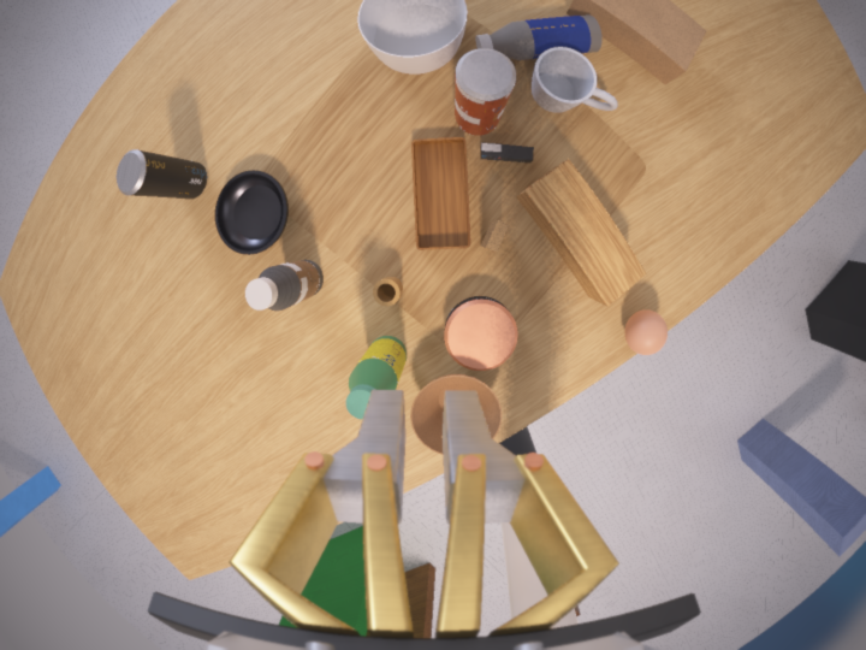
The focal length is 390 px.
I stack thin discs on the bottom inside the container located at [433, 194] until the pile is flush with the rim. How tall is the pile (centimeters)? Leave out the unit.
1.8
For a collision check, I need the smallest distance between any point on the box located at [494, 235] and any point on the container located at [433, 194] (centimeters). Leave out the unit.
1.3
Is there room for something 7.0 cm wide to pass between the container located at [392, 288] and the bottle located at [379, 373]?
no
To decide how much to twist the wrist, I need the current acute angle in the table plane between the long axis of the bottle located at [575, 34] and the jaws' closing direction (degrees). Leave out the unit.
15
